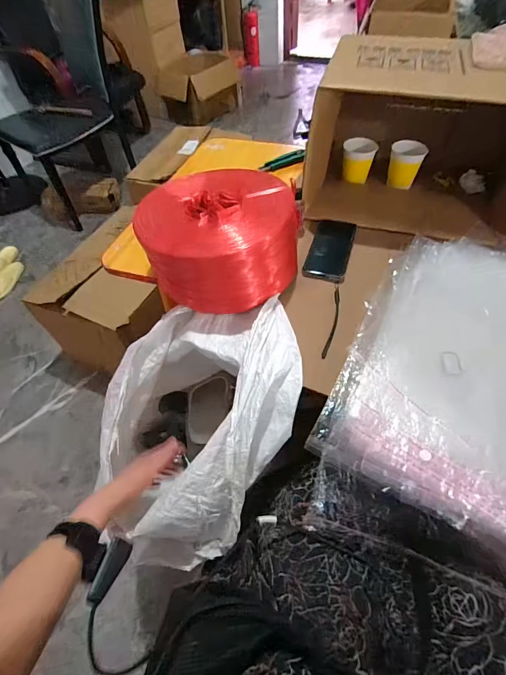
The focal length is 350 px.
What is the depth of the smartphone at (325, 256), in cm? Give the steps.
Edge pixels: (337, 221), (322, 280)
Physical span across the view ≈ 11.9 cm
Span in the image = sqrt((337 - 322)^2 + (280 - 221)^2) = 61 px
Depth = focal length * physical span / span in the image = 350 * 11.9 / 61 = 68.3 cm
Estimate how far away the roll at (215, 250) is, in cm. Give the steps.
Edge pixels: (132, 226), (299, 226)
Physical span across the view ≈ 30.3 cm
Span in the image = 299 - 132 = 167 px
Depth = focal length * physical span / span in the image = 350 * 30.3 / 167 = 63.5 cm
